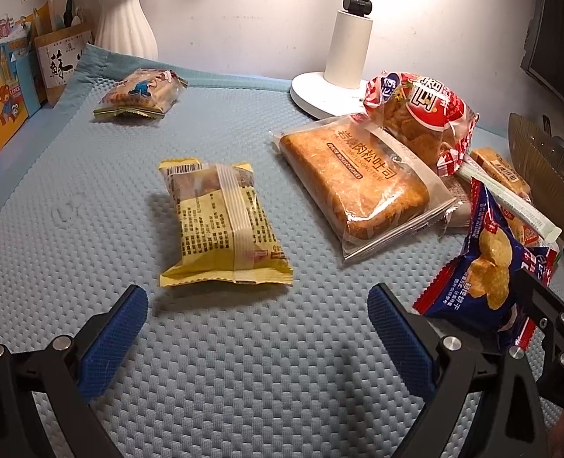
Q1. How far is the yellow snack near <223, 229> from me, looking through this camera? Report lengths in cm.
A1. 12.7 cm.

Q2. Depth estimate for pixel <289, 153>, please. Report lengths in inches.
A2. 7.9 in.

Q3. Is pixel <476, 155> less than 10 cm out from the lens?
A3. No.

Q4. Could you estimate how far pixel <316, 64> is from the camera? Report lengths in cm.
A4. 36.1 cm.

